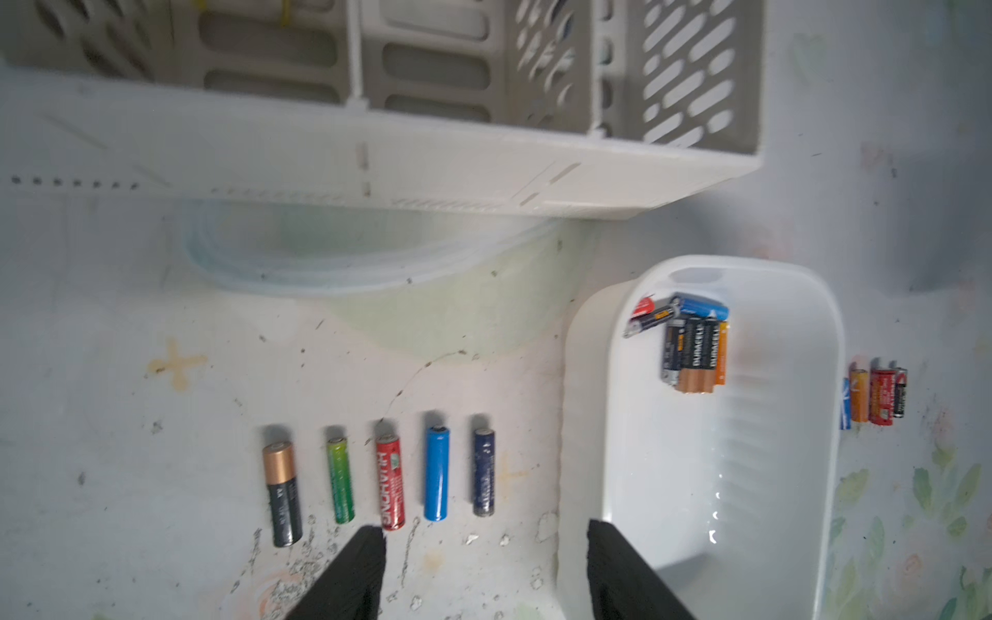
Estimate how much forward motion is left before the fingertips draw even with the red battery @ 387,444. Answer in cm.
7.9cm.
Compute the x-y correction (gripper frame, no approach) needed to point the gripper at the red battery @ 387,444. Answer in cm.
Left by 5.3cm, then down by 5.0cm.
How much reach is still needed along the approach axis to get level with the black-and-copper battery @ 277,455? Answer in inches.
2.6in.
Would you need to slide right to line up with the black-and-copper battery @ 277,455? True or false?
False.
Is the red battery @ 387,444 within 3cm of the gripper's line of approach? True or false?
False.
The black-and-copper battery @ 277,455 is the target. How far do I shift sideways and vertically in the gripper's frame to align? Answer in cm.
Left by 10.5cm, then down by 4.4cm.
